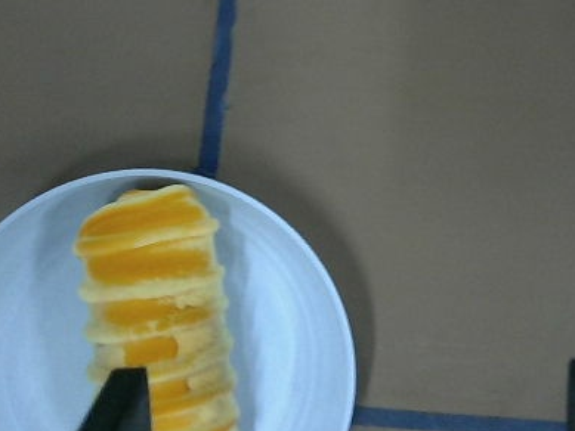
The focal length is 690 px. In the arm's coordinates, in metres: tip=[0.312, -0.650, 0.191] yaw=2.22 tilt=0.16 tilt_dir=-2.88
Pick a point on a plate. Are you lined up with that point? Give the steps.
Plate: at (9, 391)
Going straight down, the gripper lands at: (311, 269)
Gap right in the image ~ -0.152 m
Gap up in the image ~ -0.062 m
Image right, in the arm's axes = (cos(yaw), sin(yaw)) = (cos(2.22), sin(2.22)) = (-0.605, 0.797)
Image up, in the arm's axes = (-sin(yaw), cos(yaw)) = (-0.797, -0.605)
Move = gap right * image right + gap up * image up = -0.152 * (-0.605, 0.797) + (-0.062) * (-0.797, -0.605) = (0.141, -0.084) m
Goal = tip + move = (0.312, -0.650) + (0.141, -0.084) = (0.453, -0.734) m
Distance to move = sqrt(0.141**2 + (-0.084)**2) = 0.164 m
Lined up (within 0.02 m)? 0.164 >= 0.02, so no
